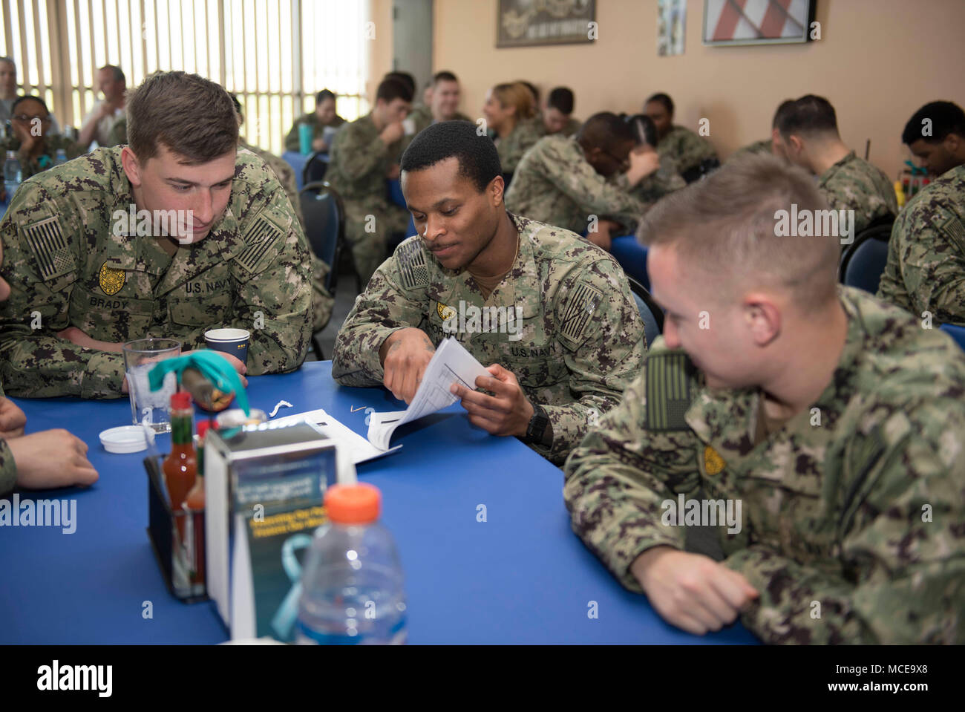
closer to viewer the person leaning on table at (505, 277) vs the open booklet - The open booklet
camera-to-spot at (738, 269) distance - 1.23 m
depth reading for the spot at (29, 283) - 1.82 m
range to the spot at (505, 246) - 1.91 m
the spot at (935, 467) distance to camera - 1.12 m
